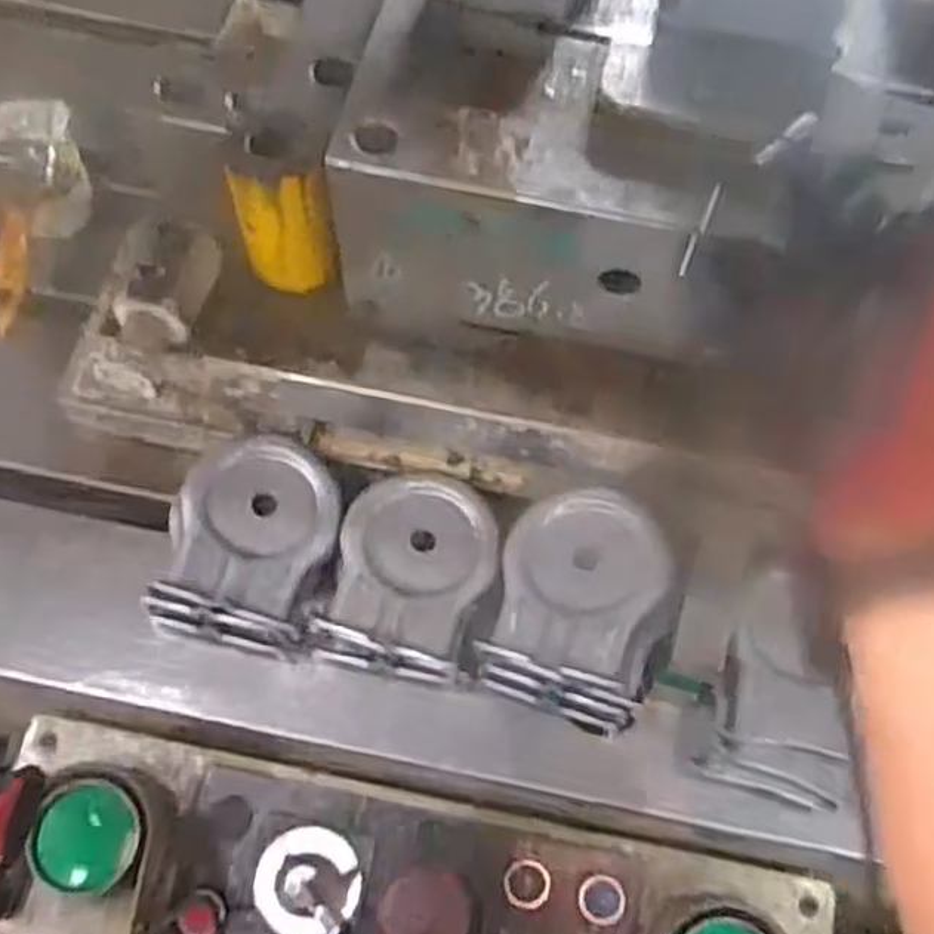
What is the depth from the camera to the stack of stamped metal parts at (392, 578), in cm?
64.7
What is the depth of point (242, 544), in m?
0.629
